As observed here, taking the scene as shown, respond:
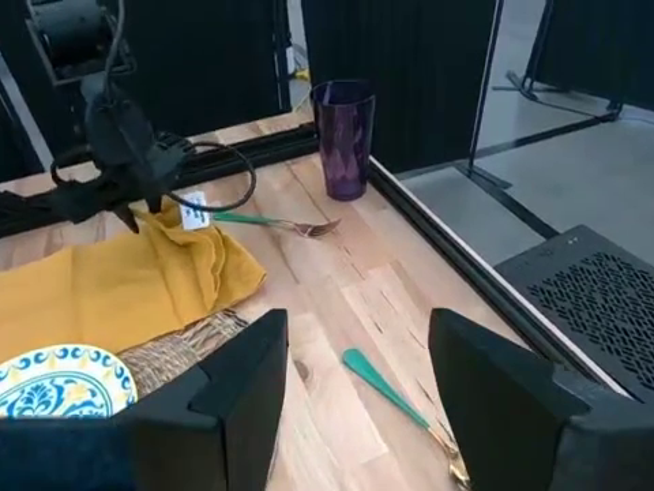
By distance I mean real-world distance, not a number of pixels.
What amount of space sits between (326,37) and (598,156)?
1435 mm

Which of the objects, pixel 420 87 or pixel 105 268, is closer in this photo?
pixel 105 268

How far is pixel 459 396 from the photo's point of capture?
89 mm

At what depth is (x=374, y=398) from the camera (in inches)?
16.67

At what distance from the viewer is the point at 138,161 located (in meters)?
0.47

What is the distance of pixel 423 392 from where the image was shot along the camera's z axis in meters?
0.43

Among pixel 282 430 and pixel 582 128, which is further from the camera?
pixel 582 128

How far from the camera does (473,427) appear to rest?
8.3cm

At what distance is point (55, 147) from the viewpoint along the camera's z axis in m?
1.34

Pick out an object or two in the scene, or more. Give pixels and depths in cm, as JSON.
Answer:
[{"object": "cup", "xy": [342, 137], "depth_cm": 62.2}]

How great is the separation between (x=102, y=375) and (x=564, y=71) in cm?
291.2

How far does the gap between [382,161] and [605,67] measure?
146.2cm

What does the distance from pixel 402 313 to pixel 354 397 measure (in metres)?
0.12

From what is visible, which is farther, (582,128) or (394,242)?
(582,128)

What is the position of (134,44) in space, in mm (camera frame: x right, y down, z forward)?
(-563, -586, 1269)

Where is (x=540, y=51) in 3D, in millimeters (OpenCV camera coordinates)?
(1273, -1160, 2678)

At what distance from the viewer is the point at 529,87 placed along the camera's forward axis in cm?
275.0

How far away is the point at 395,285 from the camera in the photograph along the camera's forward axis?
53.7 cm
